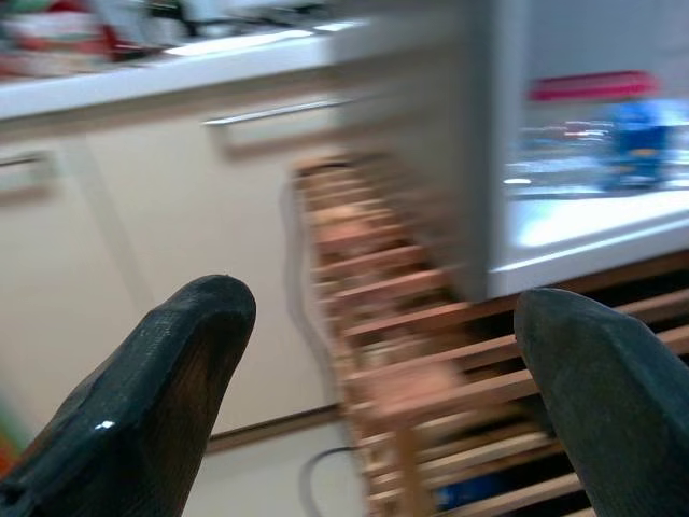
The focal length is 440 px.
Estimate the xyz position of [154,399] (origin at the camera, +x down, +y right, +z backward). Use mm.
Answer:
(20, -27, -60)

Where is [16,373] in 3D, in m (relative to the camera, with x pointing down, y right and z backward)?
(0.196, -0.564, -0.735)

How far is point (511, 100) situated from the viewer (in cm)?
22.5

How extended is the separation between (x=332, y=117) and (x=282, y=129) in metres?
0.072

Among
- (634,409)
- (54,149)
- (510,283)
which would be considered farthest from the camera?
(54,149)

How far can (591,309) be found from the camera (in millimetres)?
80

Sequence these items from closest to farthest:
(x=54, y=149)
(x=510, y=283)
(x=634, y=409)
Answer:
(x=634, y=409) → (x=510, y=283) → (x=54, y=149)

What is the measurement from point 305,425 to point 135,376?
0.904 meters

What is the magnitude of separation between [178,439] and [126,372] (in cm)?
1.4

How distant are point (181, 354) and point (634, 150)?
1.106 ft

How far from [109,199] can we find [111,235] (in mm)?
56

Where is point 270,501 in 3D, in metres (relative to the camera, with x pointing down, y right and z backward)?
(0.464, -0.147, -0.824)

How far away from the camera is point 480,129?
0.749 ft

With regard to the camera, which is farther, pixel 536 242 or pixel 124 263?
pixel 124 263

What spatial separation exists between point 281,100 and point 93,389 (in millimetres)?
588

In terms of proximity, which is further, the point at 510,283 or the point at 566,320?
the point at 510,283

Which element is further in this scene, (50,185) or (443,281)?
(50,185)

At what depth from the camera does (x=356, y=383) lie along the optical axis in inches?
9.90

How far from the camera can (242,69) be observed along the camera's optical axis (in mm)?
562

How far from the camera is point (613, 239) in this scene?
28.5cm

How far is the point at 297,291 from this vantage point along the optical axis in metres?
0.748

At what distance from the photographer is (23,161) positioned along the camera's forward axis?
0.570 meters

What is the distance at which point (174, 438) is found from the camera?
66 mm
